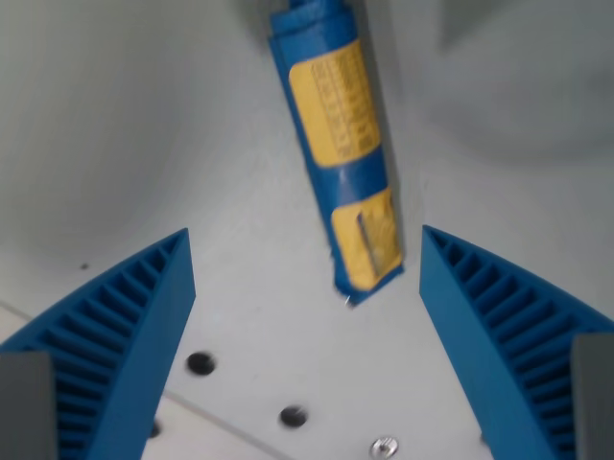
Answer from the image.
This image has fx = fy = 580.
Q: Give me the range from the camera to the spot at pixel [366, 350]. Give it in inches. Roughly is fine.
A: The spot at pixel [366, 350] is at a depth of 14 inches.
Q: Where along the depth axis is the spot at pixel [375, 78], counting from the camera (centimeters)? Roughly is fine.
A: The distance from the camera to the spot at pixel [375, 78] is 29 centimeters.
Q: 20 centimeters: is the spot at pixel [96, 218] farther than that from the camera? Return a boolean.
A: true
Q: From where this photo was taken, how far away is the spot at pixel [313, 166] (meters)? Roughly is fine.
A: The estimated depth of the spot at pixel [313, 166] from the camera is 0.28 meters.
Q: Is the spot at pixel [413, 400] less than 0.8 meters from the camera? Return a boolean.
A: true
